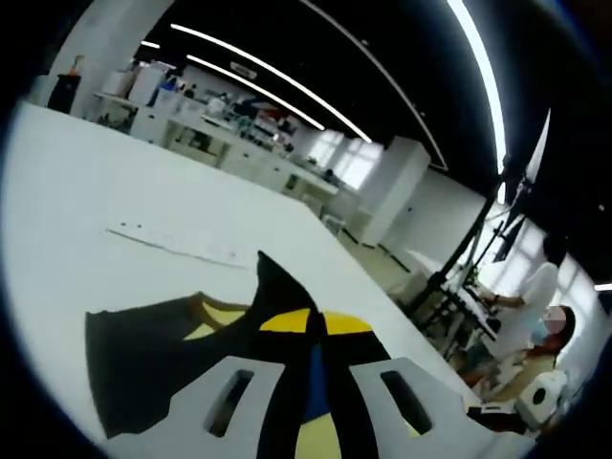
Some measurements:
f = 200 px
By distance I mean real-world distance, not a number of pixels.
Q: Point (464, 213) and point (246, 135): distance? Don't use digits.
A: Six hundred six centimetres.
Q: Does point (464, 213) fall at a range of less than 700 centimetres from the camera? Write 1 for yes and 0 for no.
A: 1
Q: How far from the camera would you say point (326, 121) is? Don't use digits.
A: Six hundred twenty-four centimetres.
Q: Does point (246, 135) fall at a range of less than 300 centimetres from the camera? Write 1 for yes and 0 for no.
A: 0
